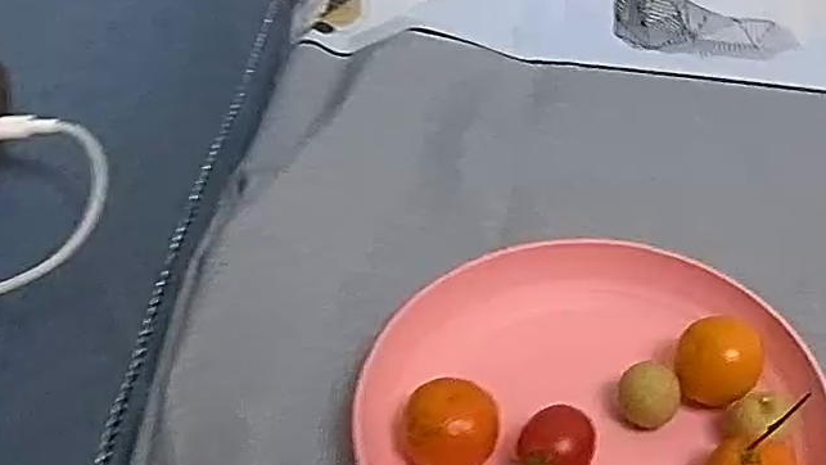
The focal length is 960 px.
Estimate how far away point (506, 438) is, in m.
0.396
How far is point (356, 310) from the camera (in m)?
0.447
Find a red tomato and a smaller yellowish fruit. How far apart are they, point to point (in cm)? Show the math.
Red tomato: at (556, 445), depth ~ 36.8 cm
Smaller yellowish fruit: at (649, 392), depth ~ 38.9 cm
Difference across the image ~ 4.6 cm
Depth difference = 38.9 - 36.8 = 2.1 cm
Total distance = sqrt(difference across the image**2 + depth difference**2) = sqrt(4.6**2 + 2.1**2) = 5.1 cm
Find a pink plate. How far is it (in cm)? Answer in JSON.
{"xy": [542, 323], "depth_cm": 43.2}
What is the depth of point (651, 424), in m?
0.391
